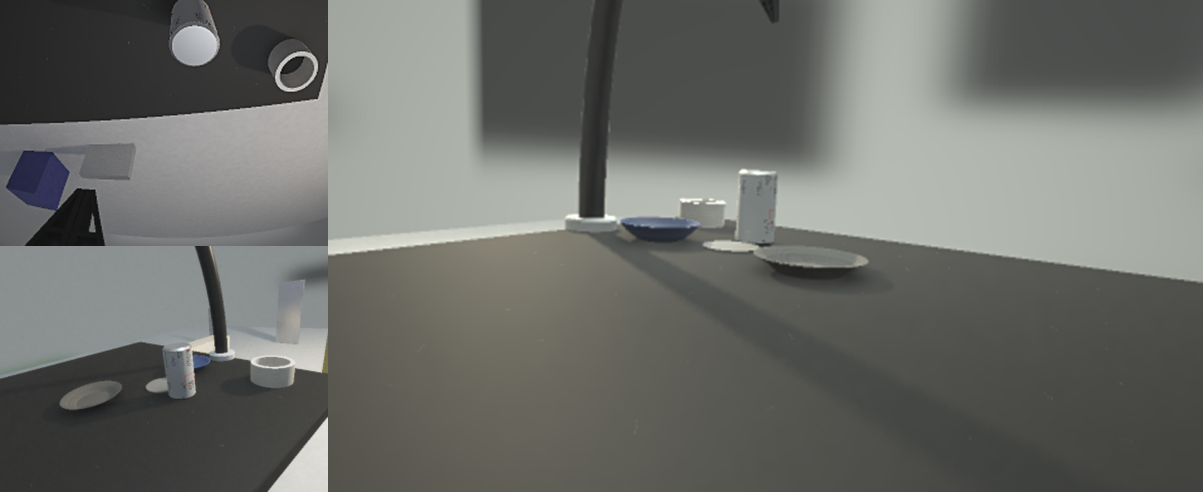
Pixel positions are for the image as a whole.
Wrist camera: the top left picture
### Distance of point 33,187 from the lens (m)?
Approx. 1.826 m.

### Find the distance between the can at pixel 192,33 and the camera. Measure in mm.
Approx. 262 mm.

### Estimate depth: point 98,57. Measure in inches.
Approx. 17.1 in.

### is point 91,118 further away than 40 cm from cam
Yes.

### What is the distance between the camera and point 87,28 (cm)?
Approx. 38.7 cm.

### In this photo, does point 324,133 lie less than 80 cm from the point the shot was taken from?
No.

